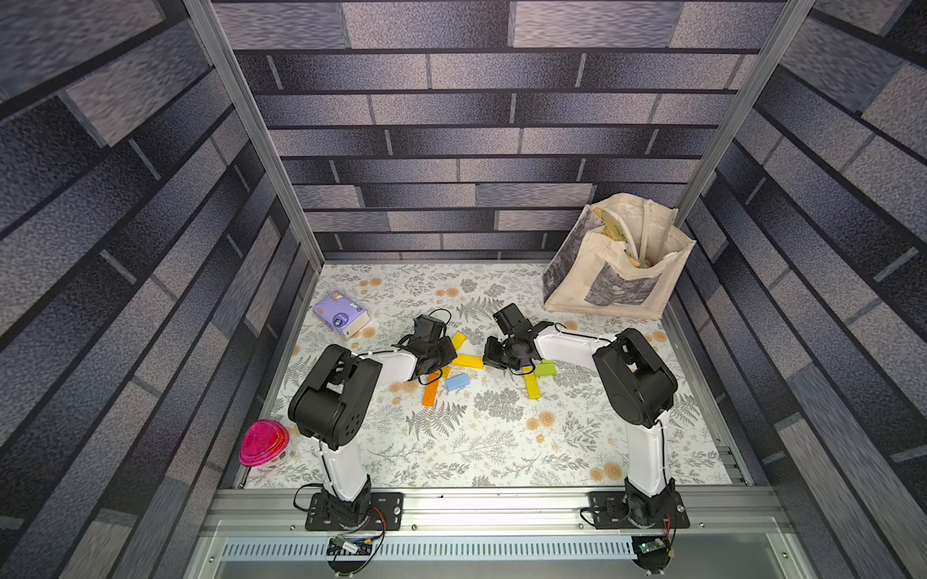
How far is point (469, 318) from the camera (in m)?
1.091
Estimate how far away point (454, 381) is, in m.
0.956
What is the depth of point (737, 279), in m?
0.881
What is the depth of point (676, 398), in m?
0.920
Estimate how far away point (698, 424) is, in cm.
87.8
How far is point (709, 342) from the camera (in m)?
0.979
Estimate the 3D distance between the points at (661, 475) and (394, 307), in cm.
81.4
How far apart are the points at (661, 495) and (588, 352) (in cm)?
31.4
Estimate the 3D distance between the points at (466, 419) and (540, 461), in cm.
20.1
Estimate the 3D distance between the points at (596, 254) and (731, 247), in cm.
33.9
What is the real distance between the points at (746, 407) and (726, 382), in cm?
7.6
